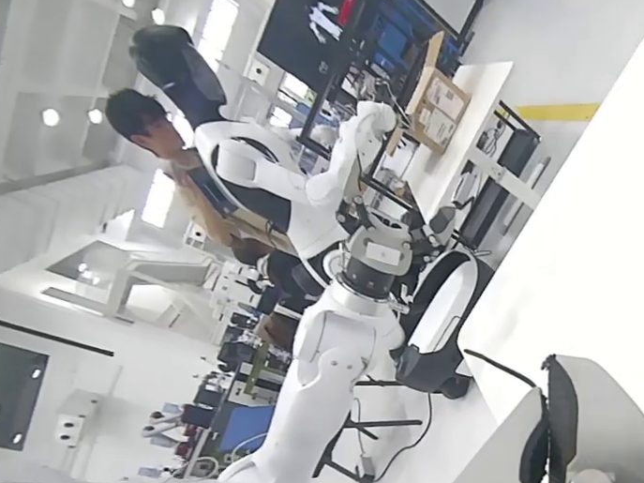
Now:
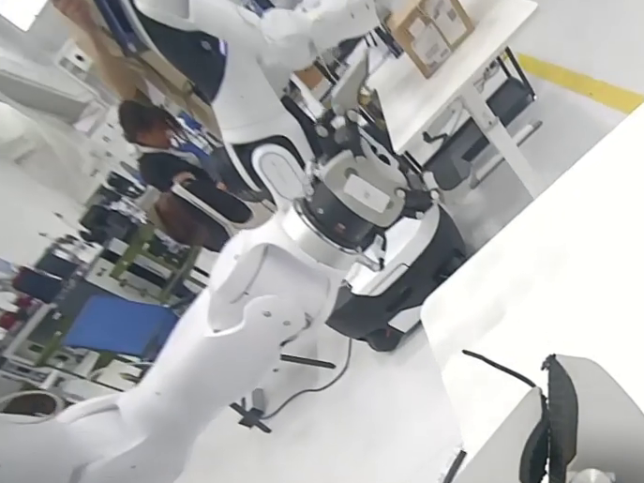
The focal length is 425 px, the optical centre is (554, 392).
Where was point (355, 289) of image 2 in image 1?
[422, 348]
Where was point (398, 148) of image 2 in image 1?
[429, 220]
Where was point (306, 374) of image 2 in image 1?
[400, 434]
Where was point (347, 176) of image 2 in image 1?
[366, 245]
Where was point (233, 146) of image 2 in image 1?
[308, 260]
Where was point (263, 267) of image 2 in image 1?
[325, 329]
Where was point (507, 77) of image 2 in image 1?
[513, 130]
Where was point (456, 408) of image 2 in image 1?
[494, 406]
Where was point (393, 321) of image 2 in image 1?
[459, 368]
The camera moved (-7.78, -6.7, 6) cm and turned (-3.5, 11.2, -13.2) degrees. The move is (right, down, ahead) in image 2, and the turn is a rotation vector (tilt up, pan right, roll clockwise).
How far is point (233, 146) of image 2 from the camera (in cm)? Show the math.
In image 1: (308, 260)
Lens distortion: too large to triangulate
Estimated depth ~ 139.2 cm
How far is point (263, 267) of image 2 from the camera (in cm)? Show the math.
In image 1: (325, 329)
Lens distortion: too large to triangulate
Estimated depth ~ 40.7 cm
